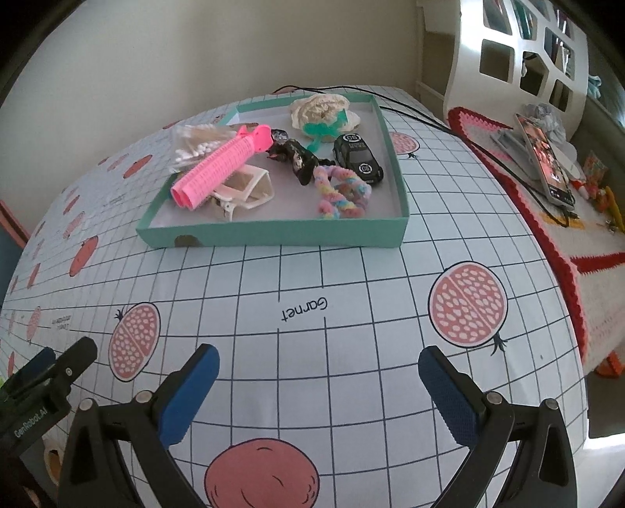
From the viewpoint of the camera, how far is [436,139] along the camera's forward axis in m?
0.266

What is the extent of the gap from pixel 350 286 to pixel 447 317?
7.0cm

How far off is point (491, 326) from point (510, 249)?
3.27 inches

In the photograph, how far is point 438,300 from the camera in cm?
14.6

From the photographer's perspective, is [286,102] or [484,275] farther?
[286,102]

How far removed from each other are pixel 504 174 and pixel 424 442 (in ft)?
1.001

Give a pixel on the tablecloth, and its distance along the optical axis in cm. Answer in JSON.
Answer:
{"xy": [313, 313], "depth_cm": 15.2}

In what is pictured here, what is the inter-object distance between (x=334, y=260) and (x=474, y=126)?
1.163 feet

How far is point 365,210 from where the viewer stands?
18.8 cm

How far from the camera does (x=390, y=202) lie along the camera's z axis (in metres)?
0.192

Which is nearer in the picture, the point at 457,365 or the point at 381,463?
the point at 381,463

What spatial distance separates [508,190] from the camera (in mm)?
205

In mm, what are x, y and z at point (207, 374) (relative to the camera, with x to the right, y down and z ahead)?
(-46, 43, 86)

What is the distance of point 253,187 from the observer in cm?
18.4

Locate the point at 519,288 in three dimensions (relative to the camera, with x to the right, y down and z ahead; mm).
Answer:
(161, 13, 140)

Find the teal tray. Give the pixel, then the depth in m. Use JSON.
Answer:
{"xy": [274, 235], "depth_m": 0.171}

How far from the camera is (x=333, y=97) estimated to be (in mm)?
258

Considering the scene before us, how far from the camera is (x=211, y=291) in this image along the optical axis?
17.0cm

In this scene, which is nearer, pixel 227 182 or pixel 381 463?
pixel 381 463
